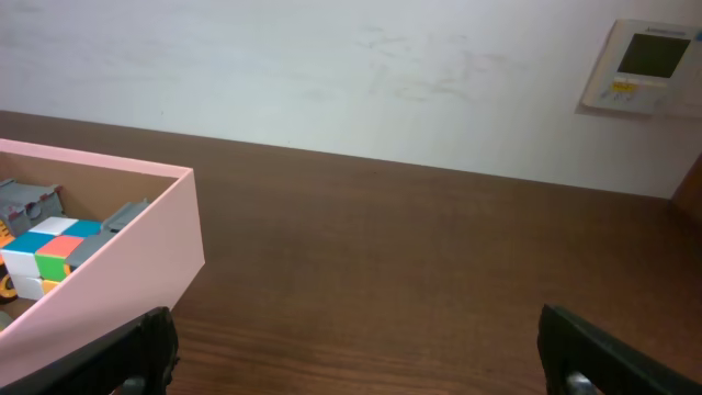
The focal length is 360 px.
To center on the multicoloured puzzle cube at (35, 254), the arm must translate left.
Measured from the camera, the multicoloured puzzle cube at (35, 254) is 0.265 m away.
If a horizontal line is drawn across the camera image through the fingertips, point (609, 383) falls below it.
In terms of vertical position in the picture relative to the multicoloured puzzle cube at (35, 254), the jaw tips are further down.
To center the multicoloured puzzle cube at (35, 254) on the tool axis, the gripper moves 0.236 m left and 0.078 m down.
